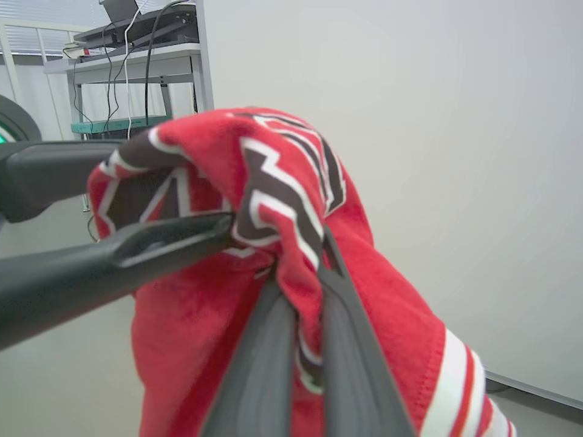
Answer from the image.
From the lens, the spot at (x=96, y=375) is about 0.76 m away.
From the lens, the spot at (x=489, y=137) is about 0.48 m away.
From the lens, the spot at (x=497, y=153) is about 0.48 m away.
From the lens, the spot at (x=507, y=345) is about 0.57 m away.
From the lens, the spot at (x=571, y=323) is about 0.49 m away.
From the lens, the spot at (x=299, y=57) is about 0.61 m away.
